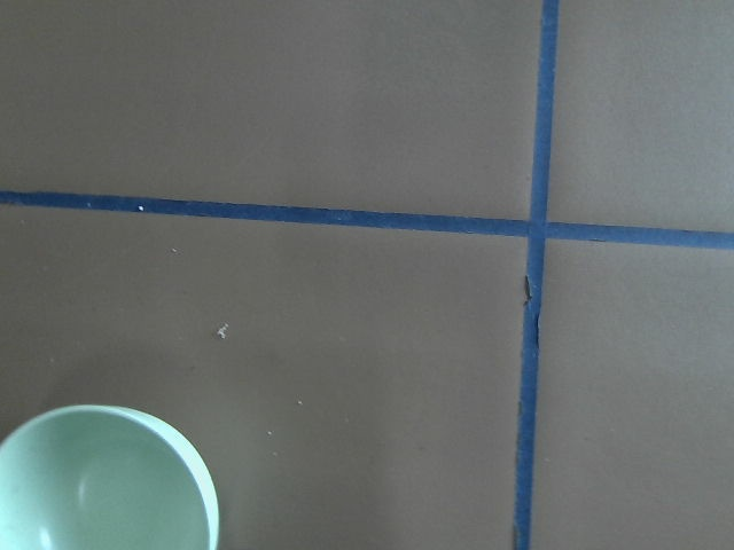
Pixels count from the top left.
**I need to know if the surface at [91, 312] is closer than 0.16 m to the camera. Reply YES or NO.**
NO

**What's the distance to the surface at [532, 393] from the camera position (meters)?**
The depth of the surface at [532, 393] is 0.318 m.

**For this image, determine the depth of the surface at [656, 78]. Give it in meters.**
From where the picture was taken, the surface at [656, 78] is about 0.320 m away.

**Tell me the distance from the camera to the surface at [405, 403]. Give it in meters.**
The distance from the camera to the surface at [405, 403] is 0.323 m.

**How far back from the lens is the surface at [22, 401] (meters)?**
Along the camera's viewing axis, the surface at [22, 401] is 0.342 m out.

